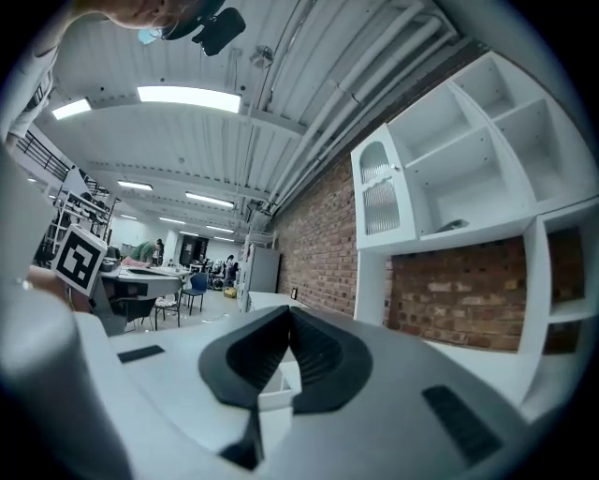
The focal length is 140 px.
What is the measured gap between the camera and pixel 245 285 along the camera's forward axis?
2502 mm

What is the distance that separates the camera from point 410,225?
434 mm

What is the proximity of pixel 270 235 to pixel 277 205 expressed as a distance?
2.484ft

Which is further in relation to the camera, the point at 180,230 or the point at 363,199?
the point at 180,230

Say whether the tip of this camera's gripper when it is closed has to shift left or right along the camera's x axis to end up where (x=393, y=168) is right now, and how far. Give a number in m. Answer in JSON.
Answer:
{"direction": "right", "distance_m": 0.455}

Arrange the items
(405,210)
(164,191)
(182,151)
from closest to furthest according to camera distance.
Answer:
(405,210) < (182,151) < (164,191)

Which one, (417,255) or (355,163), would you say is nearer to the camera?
(417,255)

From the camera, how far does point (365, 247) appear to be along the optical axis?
628 millimetres

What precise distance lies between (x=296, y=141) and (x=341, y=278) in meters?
1.918

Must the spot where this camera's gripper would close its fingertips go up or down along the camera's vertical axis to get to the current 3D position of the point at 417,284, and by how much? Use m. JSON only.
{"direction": "down", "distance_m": 0.189}

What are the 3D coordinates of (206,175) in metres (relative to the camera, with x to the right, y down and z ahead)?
(-1.905, -1.389, 2.666)

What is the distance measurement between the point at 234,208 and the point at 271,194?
1.333 metres

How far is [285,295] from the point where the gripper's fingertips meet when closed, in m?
2.202

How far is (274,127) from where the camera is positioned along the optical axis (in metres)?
1.438

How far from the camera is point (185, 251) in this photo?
4289 mm

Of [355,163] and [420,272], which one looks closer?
[420,272]

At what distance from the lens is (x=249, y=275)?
2.447 metres

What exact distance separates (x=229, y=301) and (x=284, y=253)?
99.35 inches

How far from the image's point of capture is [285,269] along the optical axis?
2479mm

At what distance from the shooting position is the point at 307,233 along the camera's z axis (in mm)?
1960

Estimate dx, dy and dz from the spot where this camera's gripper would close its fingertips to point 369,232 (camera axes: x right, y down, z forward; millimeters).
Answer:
(367, -88, 522)

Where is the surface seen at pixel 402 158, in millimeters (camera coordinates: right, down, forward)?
(509, -375, 512)

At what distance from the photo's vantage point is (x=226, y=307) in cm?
319.9

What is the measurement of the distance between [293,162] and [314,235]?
101.5cm

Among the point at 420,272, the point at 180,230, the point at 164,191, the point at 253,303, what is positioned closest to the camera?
the point at 420,272

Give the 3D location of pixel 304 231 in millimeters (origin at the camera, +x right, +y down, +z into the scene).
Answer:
(159, -120, 2045)

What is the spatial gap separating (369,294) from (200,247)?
5312 millimetres
